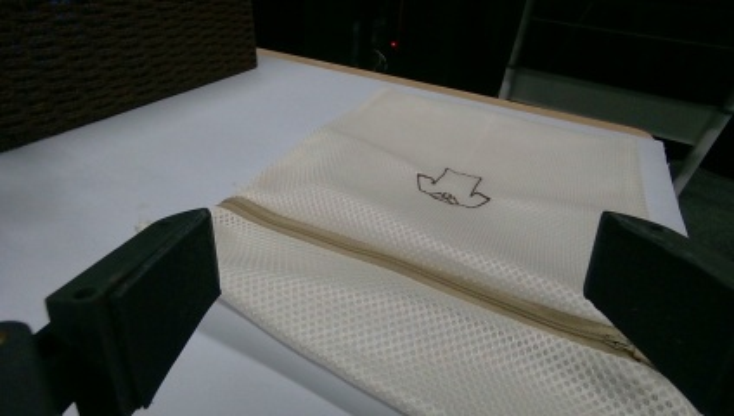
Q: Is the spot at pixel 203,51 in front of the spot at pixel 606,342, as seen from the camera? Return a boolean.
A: false
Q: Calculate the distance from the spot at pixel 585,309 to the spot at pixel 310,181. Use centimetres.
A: about 20.7cm
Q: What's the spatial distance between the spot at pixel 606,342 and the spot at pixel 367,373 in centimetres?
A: about 11.7cm
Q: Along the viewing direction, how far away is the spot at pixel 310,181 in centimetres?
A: about 30.4cm
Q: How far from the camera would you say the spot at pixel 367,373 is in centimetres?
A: about 17.6cm
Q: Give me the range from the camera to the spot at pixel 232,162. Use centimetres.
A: about 34.5cm
